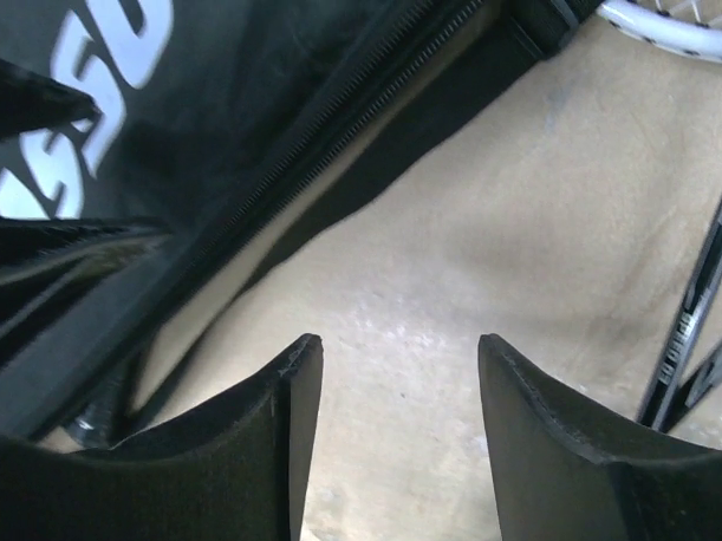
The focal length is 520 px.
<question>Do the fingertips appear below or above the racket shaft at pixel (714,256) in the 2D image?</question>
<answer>below</answer>
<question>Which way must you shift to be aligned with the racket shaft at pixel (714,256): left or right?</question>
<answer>right</answer>
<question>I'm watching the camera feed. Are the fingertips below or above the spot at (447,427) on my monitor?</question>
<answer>above</answer>
